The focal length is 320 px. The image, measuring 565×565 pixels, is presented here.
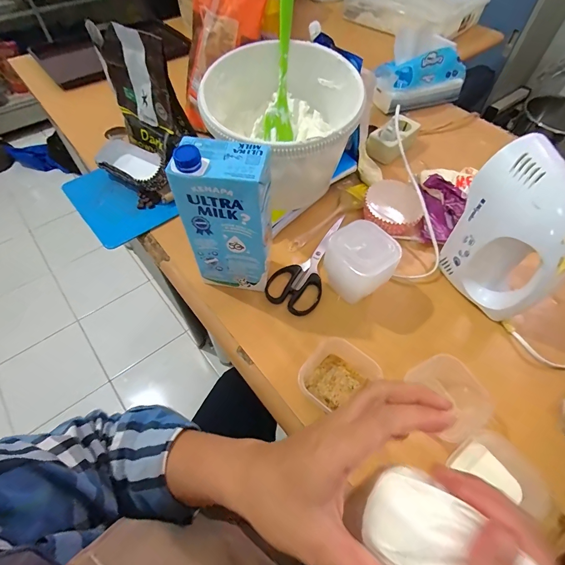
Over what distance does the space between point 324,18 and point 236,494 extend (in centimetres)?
128.0

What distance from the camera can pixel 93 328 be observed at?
1.272 metres

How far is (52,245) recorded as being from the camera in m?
1.369

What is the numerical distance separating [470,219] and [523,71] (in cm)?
212.8

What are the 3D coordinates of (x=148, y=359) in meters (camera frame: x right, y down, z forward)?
(-0.483, 0.276, 1.167)

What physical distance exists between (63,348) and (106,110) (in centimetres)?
86.8

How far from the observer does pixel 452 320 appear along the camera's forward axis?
0.441 meters

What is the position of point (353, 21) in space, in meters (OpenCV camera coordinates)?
(0.227, -0.838, 1.038)

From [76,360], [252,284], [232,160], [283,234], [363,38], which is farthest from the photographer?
[76,360]

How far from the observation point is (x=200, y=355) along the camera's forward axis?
1.188 meters

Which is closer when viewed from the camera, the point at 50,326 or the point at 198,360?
the point at 198,360

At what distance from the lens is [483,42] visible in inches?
38.18

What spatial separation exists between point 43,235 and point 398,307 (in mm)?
1547

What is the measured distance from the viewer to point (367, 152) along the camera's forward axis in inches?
24.41

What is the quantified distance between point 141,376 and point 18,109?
1.632m

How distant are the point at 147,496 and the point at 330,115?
1.713 feet

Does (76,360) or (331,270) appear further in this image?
(76,360)

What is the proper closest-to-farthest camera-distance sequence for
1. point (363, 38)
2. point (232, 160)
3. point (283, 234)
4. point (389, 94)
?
point (232, 160), point (283, 234), point (389, 94), point (363, 38)

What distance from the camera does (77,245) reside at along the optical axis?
4.498 feet

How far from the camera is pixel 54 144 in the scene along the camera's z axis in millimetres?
1804

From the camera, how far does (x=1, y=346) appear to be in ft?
4.608

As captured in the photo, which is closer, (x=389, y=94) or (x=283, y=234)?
(x=283, y=234)

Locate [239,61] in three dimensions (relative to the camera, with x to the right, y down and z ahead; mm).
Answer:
(-62, -315, 461)
